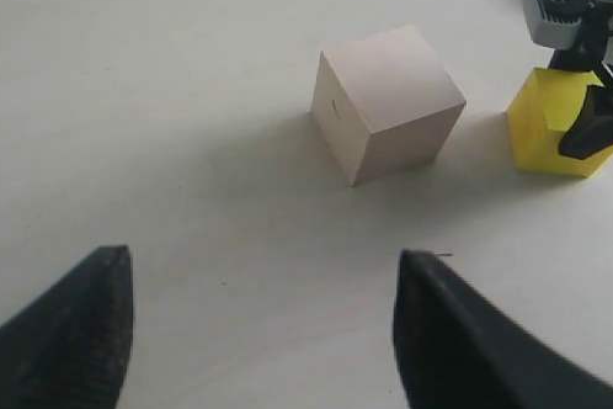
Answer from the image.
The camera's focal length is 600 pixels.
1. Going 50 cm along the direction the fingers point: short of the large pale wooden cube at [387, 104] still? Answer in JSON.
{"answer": false}
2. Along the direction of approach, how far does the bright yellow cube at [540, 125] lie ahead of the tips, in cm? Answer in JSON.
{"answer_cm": 32.8}
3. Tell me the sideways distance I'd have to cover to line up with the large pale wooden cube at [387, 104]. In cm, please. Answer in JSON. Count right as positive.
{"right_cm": 8.5}
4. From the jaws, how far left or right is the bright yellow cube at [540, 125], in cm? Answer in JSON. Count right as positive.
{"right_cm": 20.5}
